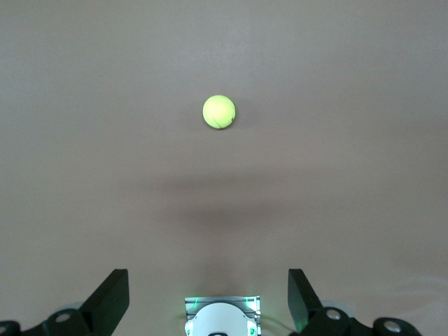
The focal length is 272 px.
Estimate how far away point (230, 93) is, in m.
0.572
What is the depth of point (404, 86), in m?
0.562
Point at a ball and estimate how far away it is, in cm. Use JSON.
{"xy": [218, 113], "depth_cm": 53.1}
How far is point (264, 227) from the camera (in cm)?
64.4
